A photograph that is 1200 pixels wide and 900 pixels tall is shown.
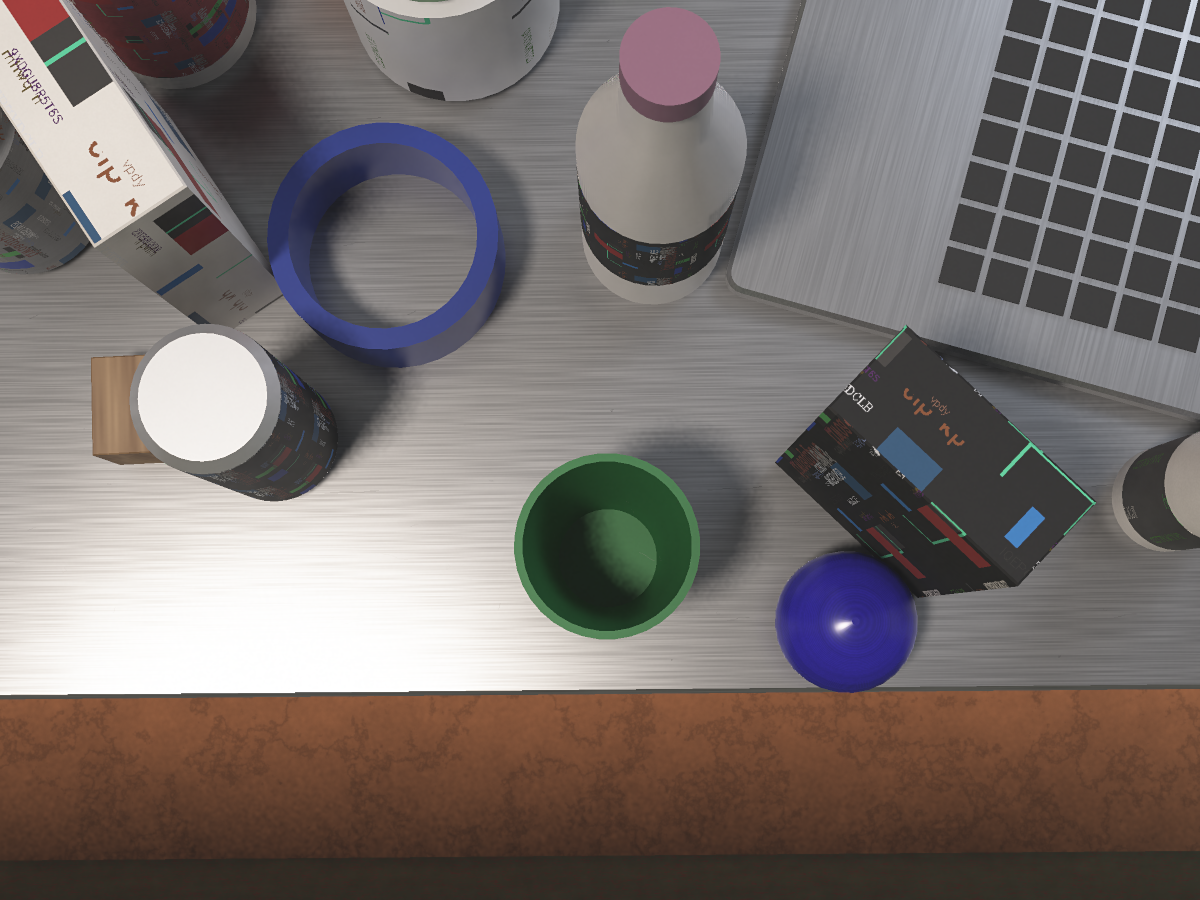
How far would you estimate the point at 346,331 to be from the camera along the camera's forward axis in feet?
2.249

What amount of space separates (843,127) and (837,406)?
22.2 centimetres

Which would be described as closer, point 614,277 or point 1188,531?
point 1188,531

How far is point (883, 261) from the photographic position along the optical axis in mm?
724

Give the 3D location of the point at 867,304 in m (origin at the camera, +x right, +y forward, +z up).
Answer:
(0.112, 0.722, 0.061)

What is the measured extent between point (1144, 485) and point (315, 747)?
102.6 centimetres

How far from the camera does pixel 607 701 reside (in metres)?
1.556

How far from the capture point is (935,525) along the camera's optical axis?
0.566m

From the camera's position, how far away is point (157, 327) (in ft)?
2.412

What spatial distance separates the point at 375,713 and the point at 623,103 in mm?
1099

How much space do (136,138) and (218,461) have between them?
0.112 metres

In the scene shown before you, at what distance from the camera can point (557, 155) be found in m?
0.742

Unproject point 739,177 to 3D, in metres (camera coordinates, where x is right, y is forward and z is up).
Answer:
(0.049, 0.598, 0.095)

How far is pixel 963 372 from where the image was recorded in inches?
28.76

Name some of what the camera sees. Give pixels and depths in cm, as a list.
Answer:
- ball (846, 622): 66.3 cm

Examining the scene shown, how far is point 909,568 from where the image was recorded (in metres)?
0.676

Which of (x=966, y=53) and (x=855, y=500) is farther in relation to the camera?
(x=966, y=53)
